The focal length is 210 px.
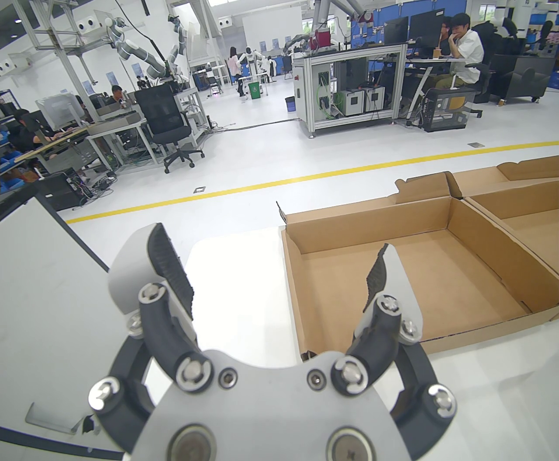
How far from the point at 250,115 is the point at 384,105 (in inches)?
107.02

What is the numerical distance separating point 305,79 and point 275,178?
1507mm

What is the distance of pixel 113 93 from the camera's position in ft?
12.02

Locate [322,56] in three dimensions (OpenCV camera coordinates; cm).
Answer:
(61.0, -216.7, 245.4)

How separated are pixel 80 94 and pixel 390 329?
5.09 meters

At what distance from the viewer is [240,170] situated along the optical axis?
2.59m

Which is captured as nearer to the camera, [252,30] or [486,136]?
[486,136]

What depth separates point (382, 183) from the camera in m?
1.85

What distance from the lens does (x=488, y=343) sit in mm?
239

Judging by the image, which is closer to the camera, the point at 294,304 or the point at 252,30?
the point at 294,304

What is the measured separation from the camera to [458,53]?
89.55 inches

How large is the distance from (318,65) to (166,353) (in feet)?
11.18

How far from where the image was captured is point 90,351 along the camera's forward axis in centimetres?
43.2

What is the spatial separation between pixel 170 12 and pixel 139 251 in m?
5.78

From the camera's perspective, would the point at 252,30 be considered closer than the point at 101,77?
No

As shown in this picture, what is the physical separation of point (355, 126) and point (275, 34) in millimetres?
3892

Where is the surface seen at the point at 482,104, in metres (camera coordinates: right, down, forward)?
(3.430, -2.121, 3.073)

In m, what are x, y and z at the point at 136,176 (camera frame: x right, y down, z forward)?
(-2.062, -0.873, 3.080)

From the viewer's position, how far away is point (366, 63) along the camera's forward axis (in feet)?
9.84

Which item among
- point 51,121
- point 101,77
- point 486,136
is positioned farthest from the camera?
point 101,77

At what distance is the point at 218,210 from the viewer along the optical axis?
199.1 centimetres

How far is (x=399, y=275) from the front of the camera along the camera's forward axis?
3.83 inches

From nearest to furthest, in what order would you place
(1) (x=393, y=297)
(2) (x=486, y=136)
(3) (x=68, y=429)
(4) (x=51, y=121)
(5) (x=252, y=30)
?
(1) (x=393, y=297)
(3) (x=68, y=429)
(2) (x=486, y=136)
(4) (x=51, y=121)
(5) (x=252, y=30)
